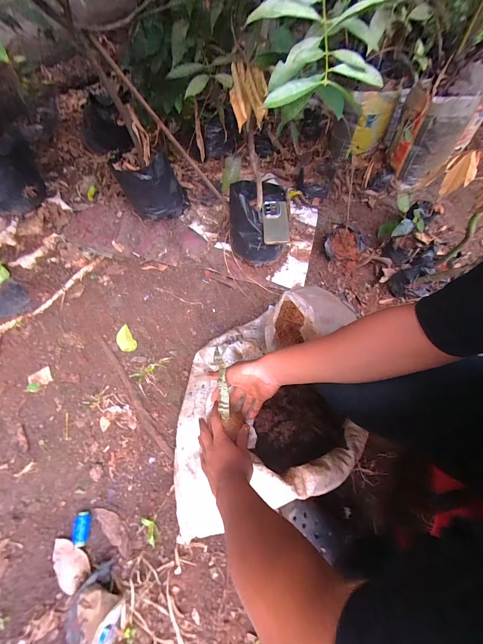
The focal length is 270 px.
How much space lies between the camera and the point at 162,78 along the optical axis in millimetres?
924

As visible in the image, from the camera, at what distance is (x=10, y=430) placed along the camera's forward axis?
652 millimetres

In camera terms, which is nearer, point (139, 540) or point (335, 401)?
point (335, 401)

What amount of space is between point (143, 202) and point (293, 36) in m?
0.626

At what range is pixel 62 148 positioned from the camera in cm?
124.4

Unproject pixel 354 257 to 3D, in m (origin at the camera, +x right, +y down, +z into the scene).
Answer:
(0.406, -0.232, 0.958)

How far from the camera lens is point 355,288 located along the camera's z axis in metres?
0.927

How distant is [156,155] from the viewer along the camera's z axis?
0.872 m

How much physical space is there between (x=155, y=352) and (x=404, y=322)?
609 mm

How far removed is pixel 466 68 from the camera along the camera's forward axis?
102.9 centimetres

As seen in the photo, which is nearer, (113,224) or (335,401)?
(335,401)

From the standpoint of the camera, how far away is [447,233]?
44.13 inches

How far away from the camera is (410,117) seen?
1053 millimetres

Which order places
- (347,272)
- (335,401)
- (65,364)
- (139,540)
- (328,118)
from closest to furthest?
(335,401)
(139,540)
(65,364)
(347,272)
(328,118)

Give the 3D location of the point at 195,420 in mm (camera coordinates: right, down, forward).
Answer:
(-102, 220, 605)

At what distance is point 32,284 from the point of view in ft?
2.900

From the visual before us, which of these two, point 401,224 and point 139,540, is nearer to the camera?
point 139,540

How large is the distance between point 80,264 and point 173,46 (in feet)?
2.384

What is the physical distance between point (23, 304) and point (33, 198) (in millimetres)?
467

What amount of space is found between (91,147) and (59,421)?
3.927 feet

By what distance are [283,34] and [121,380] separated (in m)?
0.816

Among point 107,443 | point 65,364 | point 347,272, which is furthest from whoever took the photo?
point 347,272

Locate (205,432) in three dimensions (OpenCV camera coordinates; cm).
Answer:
(-7.1, 22.1, 54.0)
